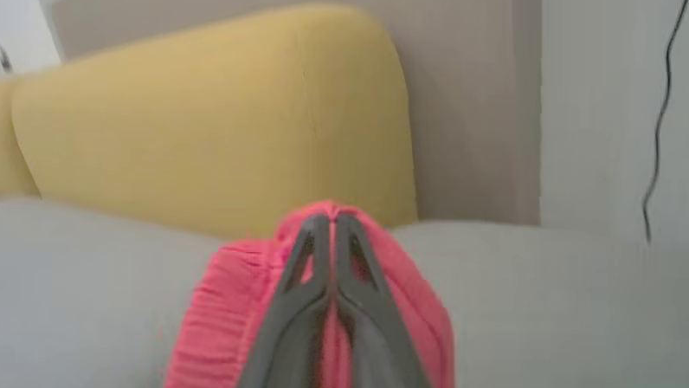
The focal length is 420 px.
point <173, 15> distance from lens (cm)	108.5
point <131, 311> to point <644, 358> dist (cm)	52.9
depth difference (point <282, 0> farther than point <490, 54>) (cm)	16.7
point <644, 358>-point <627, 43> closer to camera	point <644, 358>
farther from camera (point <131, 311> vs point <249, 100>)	point <249, 100>
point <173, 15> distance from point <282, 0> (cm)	37.8
